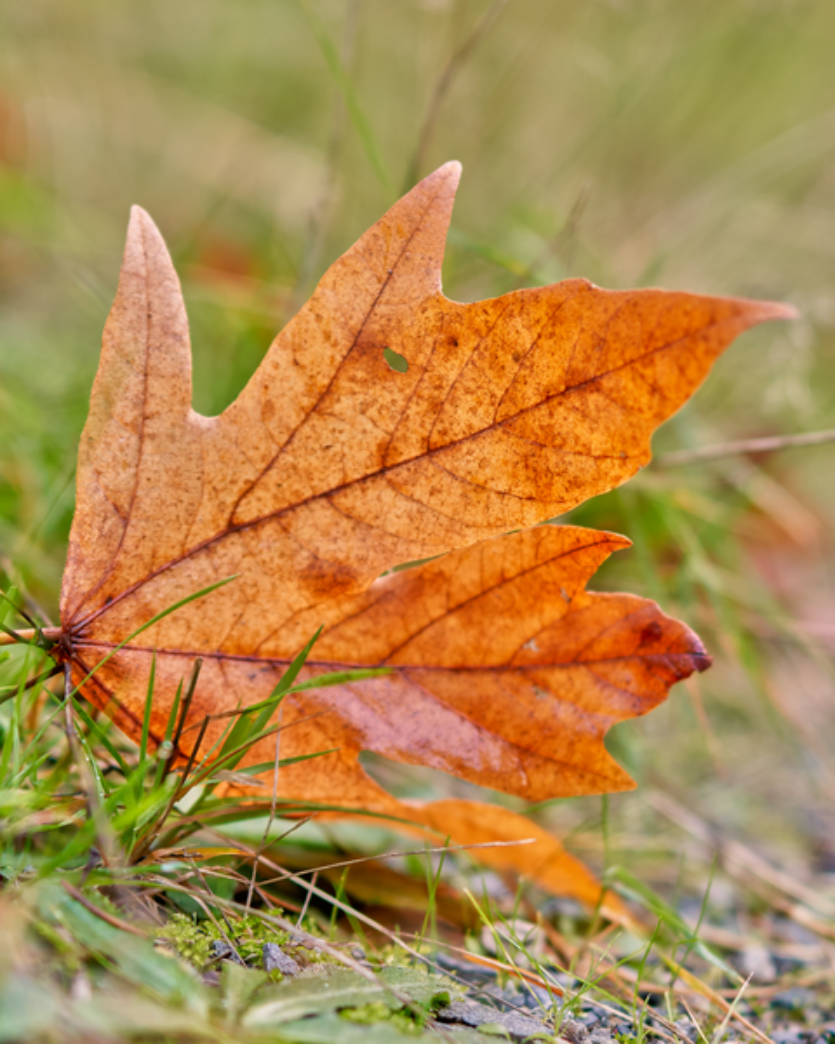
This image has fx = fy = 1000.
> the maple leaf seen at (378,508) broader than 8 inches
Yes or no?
no
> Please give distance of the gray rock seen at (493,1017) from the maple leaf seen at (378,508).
about 3.6 inches
